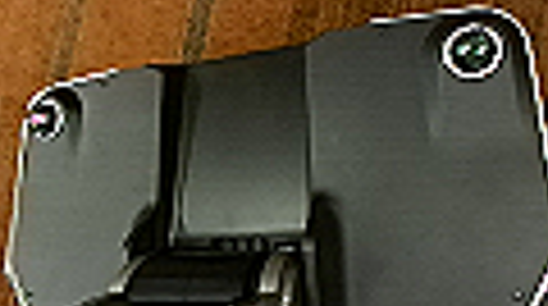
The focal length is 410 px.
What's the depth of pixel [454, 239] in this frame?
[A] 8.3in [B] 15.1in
B
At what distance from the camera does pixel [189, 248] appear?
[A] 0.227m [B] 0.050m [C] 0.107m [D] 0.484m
D
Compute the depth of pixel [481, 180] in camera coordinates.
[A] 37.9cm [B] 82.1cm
A
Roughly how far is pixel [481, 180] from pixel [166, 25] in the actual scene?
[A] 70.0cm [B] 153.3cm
A
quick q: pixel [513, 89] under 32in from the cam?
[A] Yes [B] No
A
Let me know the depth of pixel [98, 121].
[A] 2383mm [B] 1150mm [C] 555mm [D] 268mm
C
